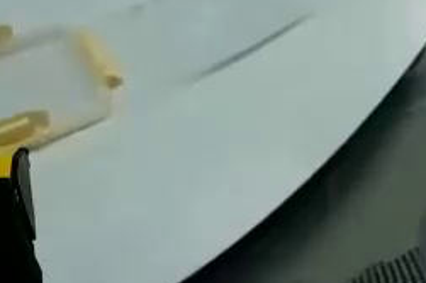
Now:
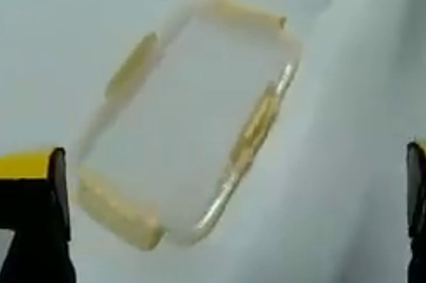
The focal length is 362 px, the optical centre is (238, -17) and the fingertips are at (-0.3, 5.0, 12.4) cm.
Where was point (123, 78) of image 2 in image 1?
out of view
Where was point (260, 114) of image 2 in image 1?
[12, 126]
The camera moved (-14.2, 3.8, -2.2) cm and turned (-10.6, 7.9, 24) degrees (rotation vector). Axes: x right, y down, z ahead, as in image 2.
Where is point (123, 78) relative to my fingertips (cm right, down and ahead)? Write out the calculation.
In image 1: out of view, so can't triangulate
Depth ≈ 24.1 cm
Right of the camera ≈ -8.2 cm
Down from the camera ≈ 6.8 cm
Offset = (right, down, depth) - fingertips = (-8.2, 6.8, 24.1) - (-0.3, 5.0, 12.4) = (-7.9, 1.8, 11.7) cm
Between the fingers? no
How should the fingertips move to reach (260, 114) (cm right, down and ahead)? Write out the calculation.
In image 1: (12, 126)
Lens distortion: too large to triangulate
Depth ≈ 21.0 cm
Right of the camera ≈ 1.3 cm
Down from the camera ≈ 8.0 cm
Offset = (right, down, depth) - fingertips = (1.3, 8.0, 21.0) - (-0.3, 5.0, 12.4) = (1.6, 3.0, 8.6) cm
Between the fingers? no
